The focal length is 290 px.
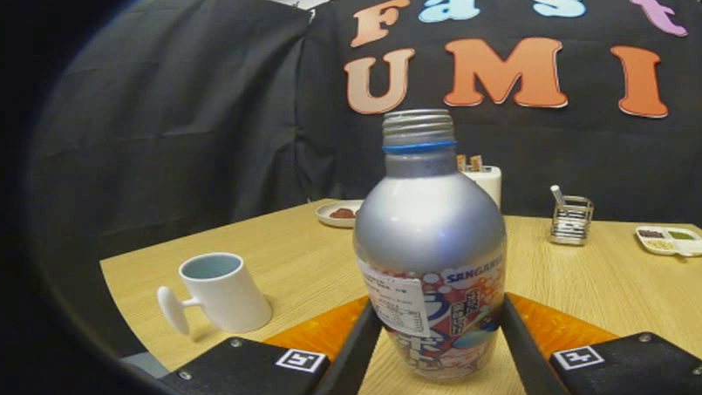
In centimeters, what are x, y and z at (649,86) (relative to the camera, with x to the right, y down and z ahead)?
(80.6, -38.9, 40.7)

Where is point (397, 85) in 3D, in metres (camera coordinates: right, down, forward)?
(0.138, -0.440, 0.905)

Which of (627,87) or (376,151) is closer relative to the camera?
(627,87)

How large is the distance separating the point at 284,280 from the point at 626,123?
37.07 inches

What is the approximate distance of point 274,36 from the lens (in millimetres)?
968

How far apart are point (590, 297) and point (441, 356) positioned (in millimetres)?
285

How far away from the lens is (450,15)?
28.52 inches

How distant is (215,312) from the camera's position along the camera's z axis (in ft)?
0.852

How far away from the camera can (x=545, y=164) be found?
0.682 m

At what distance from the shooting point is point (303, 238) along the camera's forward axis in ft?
1.987

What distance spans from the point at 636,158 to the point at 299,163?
1.182 metres

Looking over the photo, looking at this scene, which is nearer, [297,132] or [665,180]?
[665,180]

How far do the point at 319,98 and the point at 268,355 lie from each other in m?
1.106

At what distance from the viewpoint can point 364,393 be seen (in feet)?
0.595

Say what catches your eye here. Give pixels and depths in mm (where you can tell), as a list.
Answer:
- orange textured coaster [563,326]: 83 mm
- light wooden table [650,293]: 193 mm
- wire rack [570,220]
- knobbed handle [173,309]

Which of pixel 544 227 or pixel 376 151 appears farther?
pixel 376 151

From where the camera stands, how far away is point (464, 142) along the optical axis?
818mm

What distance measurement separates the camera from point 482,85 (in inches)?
28.95
